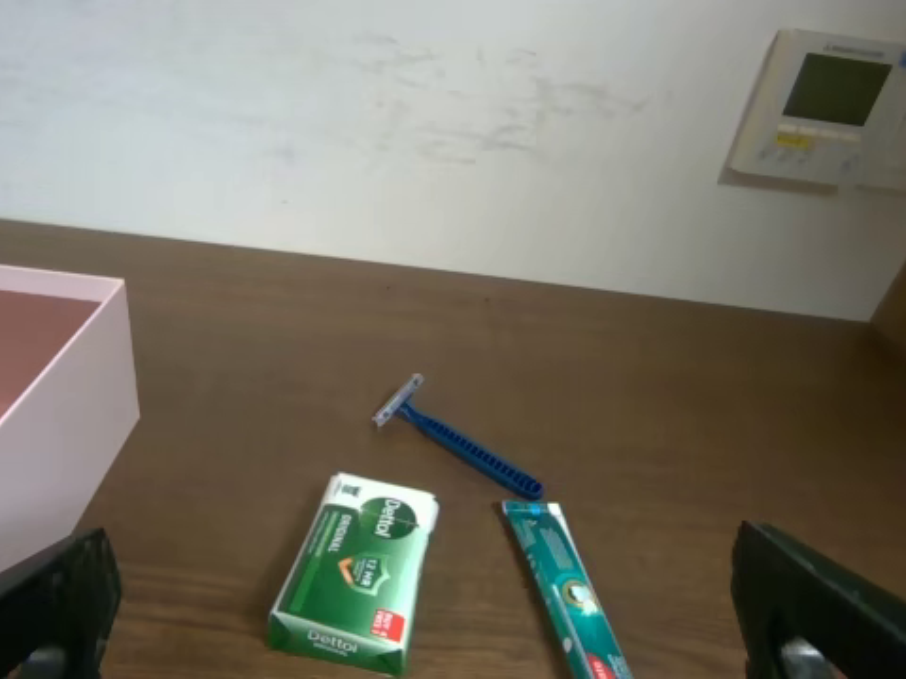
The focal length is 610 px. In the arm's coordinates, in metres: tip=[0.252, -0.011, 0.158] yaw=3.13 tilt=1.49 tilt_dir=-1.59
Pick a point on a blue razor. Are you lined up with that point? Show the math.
Blue razor: at (453, 438)
Where the gripper would land if lowered vertically: below the image
Offset right in the image ≈ 0.047 m
Offset up in the image ≈ 0.240 m
Image right, in the arm's axes = (cos(yaw), sin(yaw)) = (cos(3.13), sin(3.13)) = (-1.000, 0.012)
Image up, in the arm's axes = (-sin(yaw), cos(yaw)) = (-0.012, -1.000)
Move = offset right × image right + offset up × image up = 0.047 × (-1.000, 0.012) + 0.240 × (-0.012, -1.000) = (-0.050, -0.239) m
New position = tip + move = (0.252, -0.011) + (-0.050, -0.239) = (0.202, -0.250) m
Distance to move = √((-0.050)² + (-0.239)²) = 0.244 m
Lined up (within 0.02 m)? 0.244 ≥ 0.02, so no
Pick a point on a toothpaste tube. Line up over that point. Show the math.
Toothpaste tube: at (569, 595)
Where the gripper would land if lowered vertically: below the image
Offset right in the image ≈ 0.095 m
Offset up in the image ≈ 0.125 m
Image right, in the arm's axes = (cos(yaw), sin(yaw)) = (cos(3.13), sin(3.13)) = (-1.000, 0.012)
Image up, in the arm's axes = (-sin(yaw), cos(yaw)) = (-0.012, -1.000)
Move = offset right × image right + offset up × image up = 0.095 × (-1.000, 0.012) + 0.125 × (-0.012, -1.000) = (-0.097, -0.124) m
New position = tip + move = (0.252, -0.011) + (-0.097, -0.124) = (0.155, -0.135) m
Distance to move = √((-0.097)² + (-0.124)²) = 0.157 m
Lined up before the move (within 0.02 m)? 0.157 ≥ 0.02, so no
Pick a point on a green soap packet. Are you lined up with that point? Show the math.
Green soap packet: at (359, 564)
Where the gripper would land if lowered vertically: below the image
Offset right in the image ≈ -0.004 m
Offset up in the image ≈ 0.121 m
Image right, in the arm's axes = (cos(yaw), sin(yaw)) = (cos(3.13), sin(3.13)) = (-1.000, 0.012)
Image up, in the arm's axes = (-sin(yaw), cos(yaw)) = (-0.012, -1.000)
Move = offset right × image right + offset up × image up = -0.004 × (-1.000, 0.012) + 0.121 × (-0.012, -1.000) = (0.003, -0.121) m
New position = tip + move = (0.252, -0.011) + (0.003, -0.121) = (0.255, -0.132) m
Distance to move = √(0.003² + (-0.121)²) = 0.121 m
Lined up (within 0.02 m)? 0.121 ≥ 0.02, so no
